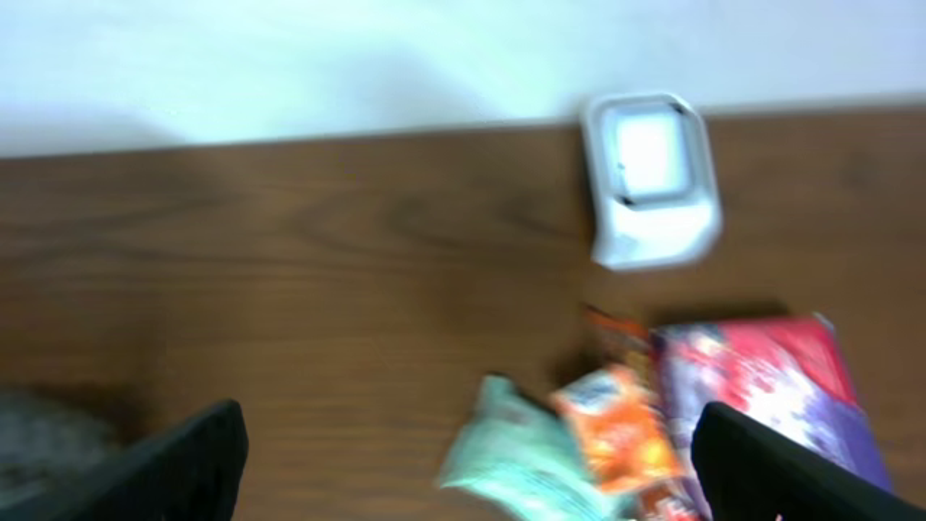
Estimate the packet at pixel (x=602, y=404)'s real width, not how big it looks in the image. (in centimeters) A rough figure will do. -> Roughly 5cm.
